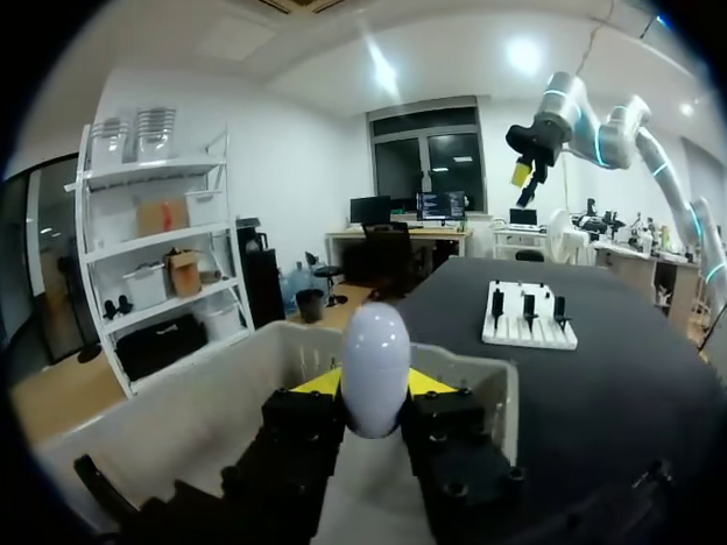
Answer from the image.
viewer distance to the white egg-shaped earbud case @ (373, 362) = 8.0cm
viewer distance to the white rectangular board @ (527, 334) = 29.6cm
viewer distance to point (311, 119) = 261.3cm
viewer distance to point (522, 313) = 36.4cm
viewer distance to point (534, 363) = 23.8cm
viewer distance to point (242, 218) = 206.0cm
